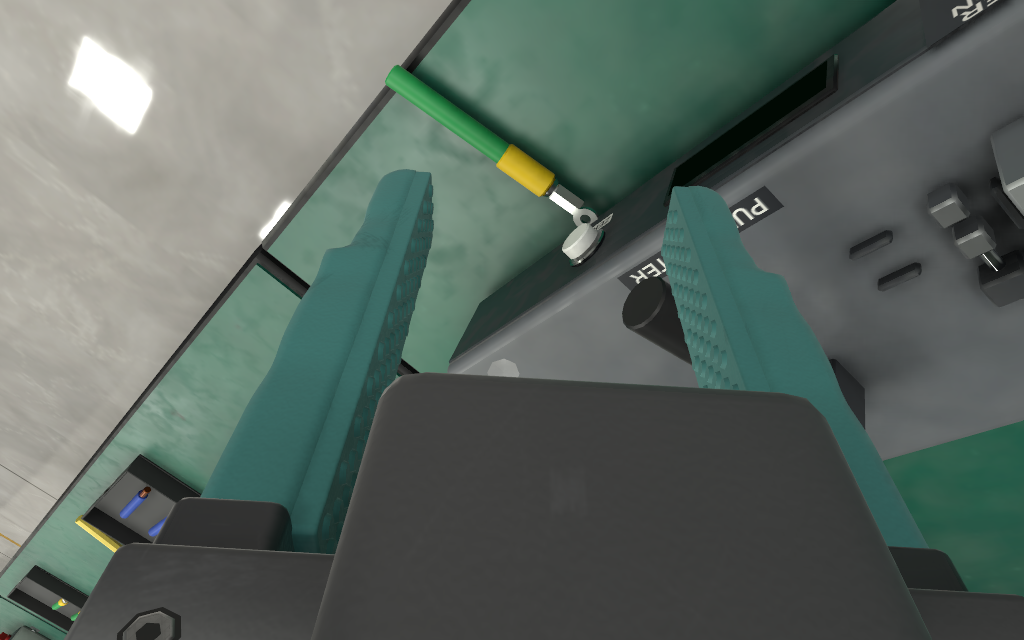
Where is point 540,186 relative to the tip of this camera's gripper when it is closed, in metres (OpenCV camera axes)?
(0.009, -0.057, 0.281)

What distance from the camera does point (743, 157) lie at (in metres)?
0.34

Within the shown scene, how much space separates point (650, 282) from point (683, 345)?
1.21 inches

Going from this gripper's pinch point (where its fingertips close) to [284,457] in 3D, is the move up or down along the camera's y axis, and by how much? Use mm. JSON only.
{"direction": "down", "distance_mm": 41}

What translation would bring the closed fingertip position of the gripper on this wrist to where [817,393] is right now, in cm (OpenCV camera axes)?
(3.4, 3.5, -6.4)

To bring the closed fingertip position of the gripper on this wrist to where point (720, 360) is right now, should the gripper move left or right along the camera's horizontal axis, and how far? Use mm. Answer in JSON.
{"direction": "right", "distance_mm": 24}

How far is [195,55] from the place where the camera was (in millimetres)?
1481

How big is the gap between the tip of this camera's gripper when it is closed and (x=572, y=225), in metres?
0.32

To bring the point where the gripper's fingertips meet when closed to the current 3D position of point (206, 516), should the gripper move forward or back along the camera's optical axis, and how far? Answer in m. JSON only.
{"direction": "back", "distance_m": 0.091}

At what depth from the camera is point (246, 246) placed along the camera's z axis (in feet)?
6.03

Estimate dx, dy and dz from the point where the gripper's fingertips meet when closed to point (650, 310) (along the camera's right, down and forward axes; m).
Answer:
(0.049, 0.021, 0.139)

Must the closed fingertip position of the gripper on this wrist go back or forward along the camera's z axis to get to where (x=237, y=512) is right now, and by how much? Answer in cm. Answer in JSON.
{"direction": "back", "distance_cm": 9.0}

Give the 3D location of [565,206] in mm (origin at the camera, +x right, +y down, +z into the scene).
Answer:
(33, -71, 455)

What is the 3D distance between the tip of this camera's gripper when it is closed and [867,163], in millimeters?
202

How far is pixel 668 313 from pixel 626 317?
20mm

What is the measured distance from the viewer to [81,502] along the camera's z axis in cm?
115.9

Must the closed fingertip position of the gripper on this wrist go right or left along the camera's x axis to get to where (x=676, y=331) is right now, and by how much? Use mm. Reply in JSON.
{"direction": "right", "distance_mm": 61}

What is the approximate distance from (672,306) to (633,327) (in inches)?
0.73

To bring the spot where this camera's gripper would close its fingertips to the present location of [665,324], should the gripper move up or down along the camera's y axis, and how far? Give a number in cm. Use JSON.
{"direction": "down", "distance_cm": 2.6}

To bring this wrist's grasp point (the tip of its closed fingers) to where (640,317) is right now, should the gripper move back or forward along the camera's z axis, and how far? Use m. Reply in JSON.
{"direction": "forward", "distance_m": 0.142}
